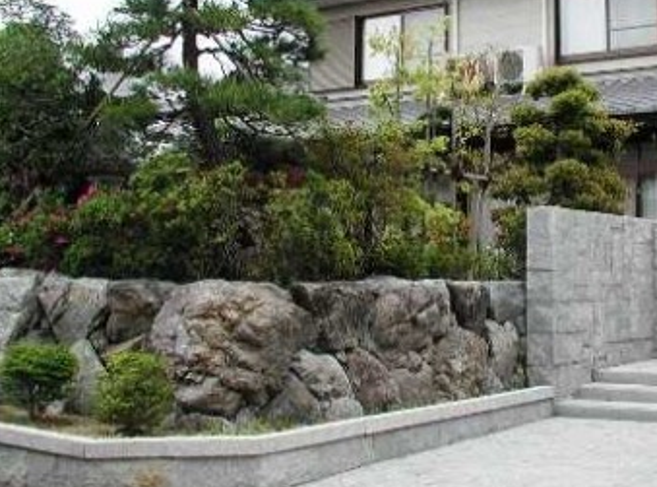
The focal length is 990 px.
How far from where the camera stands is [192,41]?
33.2ft

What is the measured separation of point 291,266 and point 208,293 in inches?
38.4

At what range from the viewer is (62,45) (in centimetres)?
1058

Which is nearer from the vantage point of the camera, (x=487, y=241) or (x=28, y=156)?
(x=28, y=156)

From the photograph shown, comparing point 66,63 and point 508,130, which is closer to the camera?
point 66,63

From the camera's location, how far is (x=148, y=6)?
31.9ft

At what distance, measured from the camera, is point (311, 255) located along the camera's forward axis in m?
8.97

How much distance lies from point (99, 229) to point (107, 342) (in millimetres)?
1104

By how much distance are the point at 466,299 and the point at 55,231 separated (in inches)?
161

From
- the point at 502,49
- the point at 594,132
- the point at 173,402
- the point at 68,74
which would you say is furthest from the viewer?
the point at 502,49

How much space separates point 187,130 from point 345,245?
254cm

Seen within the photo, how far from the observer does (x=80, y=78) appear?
421 inches

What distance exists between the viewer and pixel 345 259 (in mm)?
9182

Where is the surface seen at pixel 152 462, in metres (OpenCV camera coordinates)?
(-1.21, 1.51, 7.10)

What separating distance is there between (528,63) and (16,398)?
1156cm

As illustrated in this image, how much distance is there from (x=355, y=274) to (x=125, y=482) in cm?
330

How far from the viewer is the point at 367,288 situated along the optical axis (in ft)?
30.2

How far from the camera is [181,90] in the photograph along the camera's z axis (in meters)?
9.91

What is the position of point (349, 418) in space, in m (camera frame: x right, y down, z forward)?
(0.19, 1.49, 8.59)

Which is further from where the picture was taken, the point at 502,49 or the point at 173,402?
the point at 502,49

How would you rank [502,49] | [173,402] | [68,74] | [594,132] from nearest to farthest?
[173,402], [68,74], [594,132], [502,49]

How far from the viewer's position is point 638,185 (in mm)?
15516

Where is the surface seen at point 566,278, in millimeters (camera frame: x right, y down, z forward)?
(2666, 396, 10931)
